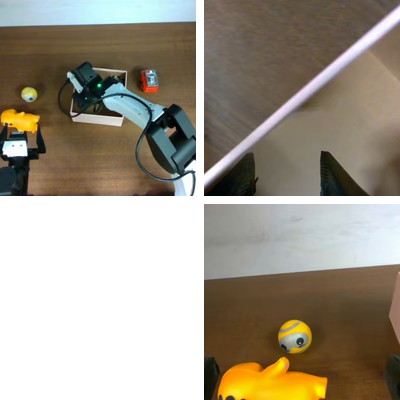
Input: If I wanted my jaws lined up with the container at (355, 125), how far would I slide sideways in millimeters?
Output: Right 57 mm.
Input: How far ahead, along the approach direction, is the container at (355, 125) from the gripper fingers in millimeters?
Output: 46 mm.
